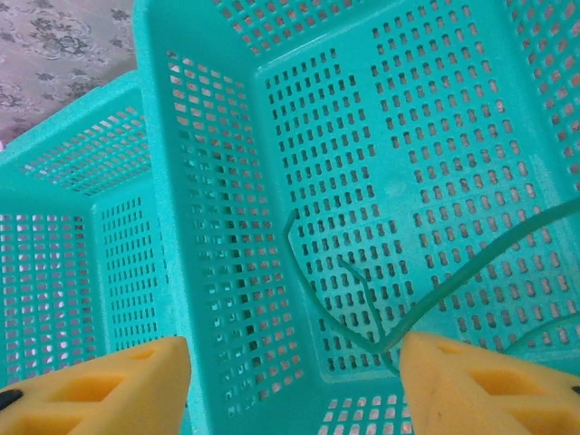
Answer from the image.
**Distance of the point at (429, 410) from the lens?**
77 millimetres

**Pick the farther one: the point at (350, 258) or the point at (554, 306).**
the point at (350, 258)

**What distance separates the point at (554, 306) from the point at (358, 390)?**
139 millimetres

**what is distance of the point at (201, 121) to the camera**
260 millimetres

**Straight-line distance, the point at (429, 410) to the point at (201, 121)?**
235 millimetres

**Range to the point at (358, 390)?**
255 millimetres

